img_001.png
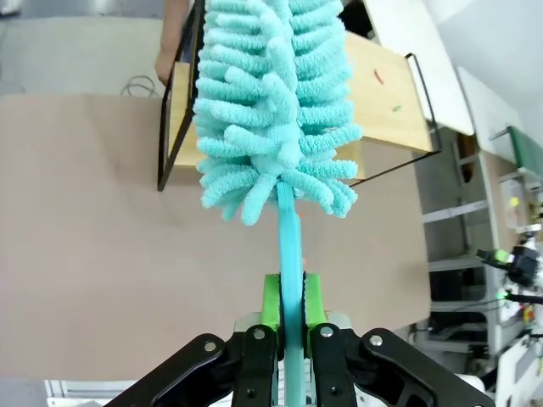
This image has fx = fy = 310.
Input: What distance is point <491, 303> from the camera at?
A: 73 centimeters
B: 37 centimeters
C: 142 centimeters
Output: C
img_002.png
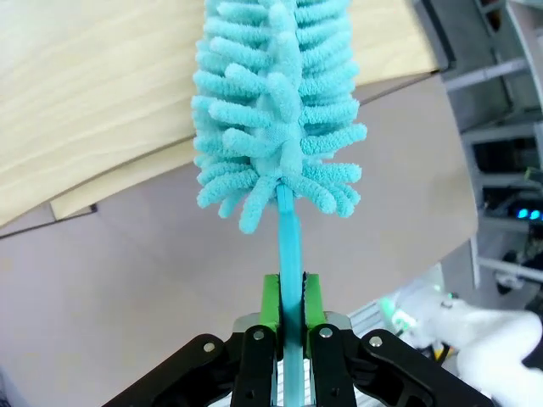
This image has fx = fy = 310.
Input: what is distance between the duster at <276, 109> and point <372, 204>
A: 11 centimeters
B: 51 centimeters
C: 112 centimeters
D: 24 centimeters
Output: B
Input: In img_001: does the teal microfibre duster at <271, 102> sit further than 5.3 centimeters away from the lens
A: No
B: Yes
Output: B
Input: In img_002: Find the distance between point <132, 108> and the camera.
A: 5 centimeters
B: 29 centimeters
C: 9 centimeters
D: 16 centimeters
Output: D
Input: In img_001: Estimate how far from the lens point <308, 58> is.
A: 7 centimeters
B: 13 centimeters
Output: B
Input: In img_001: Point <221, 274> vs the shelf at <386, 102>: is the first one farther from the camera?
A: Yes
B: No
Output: A
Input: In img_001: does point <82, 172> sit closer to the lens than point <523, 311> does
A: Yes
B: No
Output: A
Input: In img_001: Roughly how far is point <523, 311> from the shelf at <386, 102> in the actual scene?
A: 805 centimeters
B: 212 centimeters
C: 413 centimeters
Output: B
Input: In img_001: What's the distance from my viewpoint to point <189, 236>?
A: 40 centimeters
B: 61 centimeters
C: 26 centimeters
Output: B
